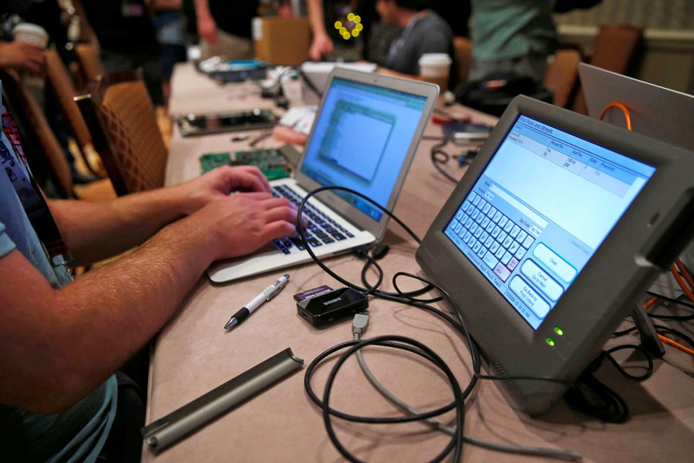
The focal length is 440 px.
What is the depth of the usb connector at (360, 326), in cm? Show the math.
Edges: (362, 311), (357, 339)
Physical span across the line of sight ≈ 3.9 cm
Apparent span = √((362 − 357)² + (339 − 311)²) = 28 px
Distance = focal length × physical span ÷ apparent span = 440 × 3.9 ÷ 28 = 61.3 cm
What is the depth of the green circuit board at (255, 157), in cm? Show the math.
Edges: (200, 167), (287, 163)
Physical span across the line of sight ≈ 24.9 cm
Apparent span = √((287 − 200)² + (167 − 163)²) = 87 px
Distance = focal length × physical span ÷ apparent span = 440 × 24.9 ÷ 87 = 125.9 cm
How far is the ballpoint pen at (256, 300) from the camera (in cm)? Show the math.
Edges: (224, 329), (289, 276)
Physical span across the line of sight ≈ 12.5 cm
Apparent span = √((289 − 224)² + (329 − 276)²) = 84 px
Distance = focal length × physical span ÷ apparent span = 440 × 12.5 ÷ 84 = 65.5 cm
